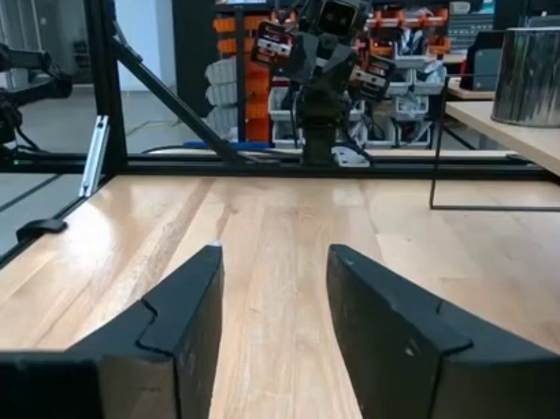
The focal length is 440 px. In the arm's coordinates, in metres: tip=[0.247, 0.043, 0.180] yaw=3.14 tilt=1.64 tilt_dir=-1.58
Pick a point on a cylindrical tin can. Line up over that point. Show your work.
Cylindrical tin can: at (548, 54)
Going straight down, the gripper lands: below the picture
Gap right in the picture ≈ 0.277 m
Gap up in the picture ≈ 0.312 m
Picture right, in the arm's axes = (cos(yaw), sin(yaw)) = (cos(3.14), sin(3.14)) = (-1.000, 0.002)
Picture up, in the arm's axes = (-sin(yaw), cos(yaw)) = (-0.002, -1.000)
Move = gap right · picture right + gap up · picture up = 0.277 · (-1.000, 0.002) + 0.312 · (-0.002, -1.000) = (-0.278, -0.311) m
New position = tip + move = (0.247, 0.043) + (-0.278, -0.311) = (-0.031, -0.268) m
Length of the move = √((-0.278)² + (-0.311)²) = 0.417 m
Lined up already (within 0.02 m)? 0.417 ≥ 0.02, so no
